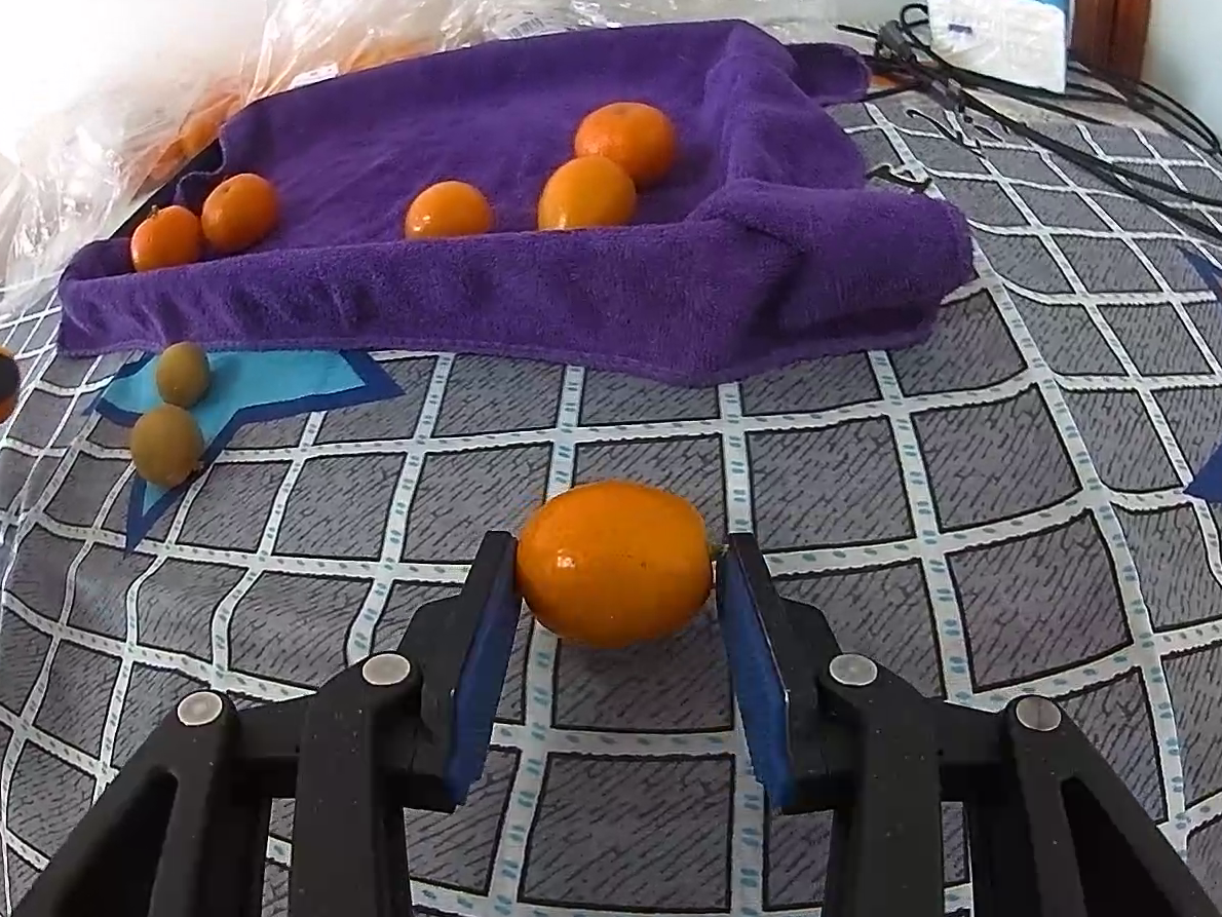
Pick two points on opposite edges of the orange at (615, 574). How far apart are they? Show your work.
Actual span ≈ 2.9 cm
Edges: (595, 484), (630, 642)
Span in pixels = √((630 − 595)² + (642 − 484)²) = 162 px
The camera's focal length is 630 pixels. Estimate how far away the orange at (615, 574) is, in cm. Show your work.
Depth = focal length × actual span ÷ span in pixels = 630 × 2.9 ÷ 162 = 11.3 cm
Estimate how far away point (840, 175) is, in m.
0.212
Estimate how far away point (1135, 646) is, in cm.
8.8
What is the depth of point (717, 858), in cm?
8.8
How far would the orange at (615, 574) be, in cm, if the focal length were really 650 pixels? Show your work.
Depth = focal length × actual span ÷ span in pixels = 650 × 2.9 ÷ 162 = 11.6 cm
